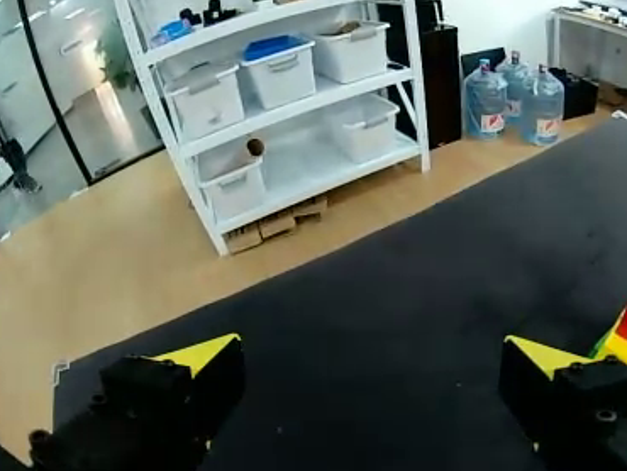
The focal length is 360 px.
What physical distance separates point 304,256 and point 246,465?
51.38 inches

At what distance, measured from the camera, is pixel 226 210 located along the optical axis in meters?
1.608

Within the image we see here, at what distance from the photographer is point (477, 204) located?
1.506 feet

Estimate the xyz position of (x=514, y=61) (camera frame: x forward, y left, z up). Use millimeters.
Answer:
(1728, -1193, 1059)

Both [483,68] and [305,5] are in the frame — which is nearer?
[305,5]

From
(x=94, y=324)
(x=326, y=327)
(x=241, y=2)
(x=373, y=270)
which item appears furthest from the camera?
(x=94, y=324)

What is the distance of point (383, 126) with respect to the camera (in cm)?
163.9

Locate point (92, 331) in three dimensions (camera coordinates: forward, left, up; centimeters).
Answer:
(153.7, 115.4, -50.0)

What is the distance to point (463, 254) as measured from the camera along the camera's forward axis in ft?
1.317

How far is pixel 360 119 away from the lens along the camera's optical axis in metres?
1.672

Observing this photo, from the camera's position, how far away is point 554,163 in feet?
1.581

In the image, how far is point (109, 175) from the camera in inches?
115.19

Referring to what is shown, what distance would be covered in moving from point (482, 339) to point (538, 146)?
192.3cm

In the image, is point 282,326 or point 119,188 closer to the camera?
point 282,326

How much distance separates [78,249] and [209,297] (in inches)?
52.68

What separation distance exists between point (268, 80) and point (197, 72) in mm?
353

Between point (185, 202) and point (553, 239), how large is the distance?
2150 millimetres

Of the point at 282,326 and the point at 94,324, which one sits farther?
the point at 94,324

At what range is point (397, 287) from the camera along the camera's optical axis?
1.288 feet

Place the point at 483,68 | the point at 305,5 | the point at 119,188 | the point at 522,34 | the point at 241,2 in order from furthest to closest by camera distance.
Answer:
the point at 119,188 → the point at 522,34 → the point at 483,68 → the point at 241,2 → the point at 305,5

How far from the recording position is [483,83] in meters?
1.734

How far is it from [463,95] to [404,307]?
6.398ft

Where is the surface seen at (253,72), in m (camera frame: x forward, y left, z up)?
(1.276, 0.252, 0.627)
